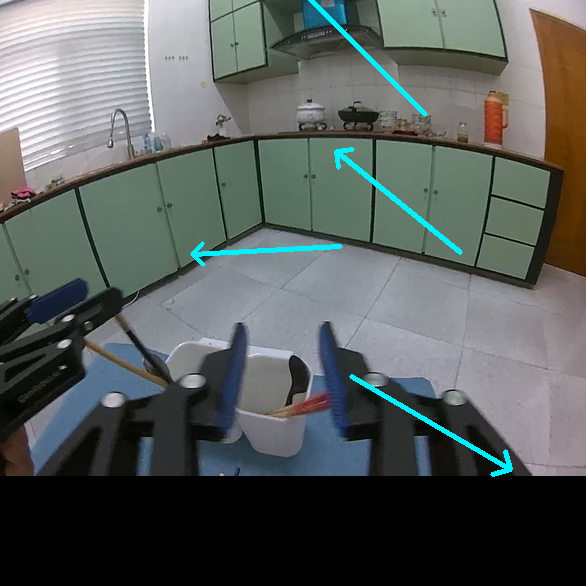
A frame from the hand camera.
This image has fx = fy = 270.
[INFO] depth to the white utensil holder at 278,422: 0.6ft
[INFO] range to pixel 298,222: 6.9ft
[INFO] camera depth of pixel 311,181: 6.2ft
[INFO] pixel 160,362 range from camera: 0.7ft
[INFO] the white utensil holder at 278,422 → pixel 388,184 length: 5.2ft
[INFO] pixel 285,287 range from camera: 4.8ft
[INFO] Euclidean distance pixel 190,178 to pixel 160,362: 5.0ft
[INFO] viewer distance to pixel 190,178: 5.2ft
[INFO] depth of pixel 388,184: 5.2ft
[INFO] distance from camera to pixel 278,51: 6.0ft
